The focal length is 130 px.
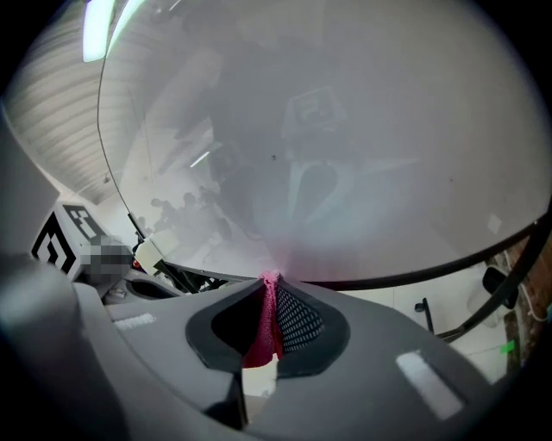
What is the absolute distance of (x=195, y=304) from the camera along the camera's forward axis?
0.059m

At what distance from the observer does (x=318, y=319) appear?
2.26 inches

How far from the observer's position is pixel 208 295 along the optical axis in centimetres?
7.0

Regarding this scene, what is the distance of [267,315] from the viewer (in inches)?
3.56
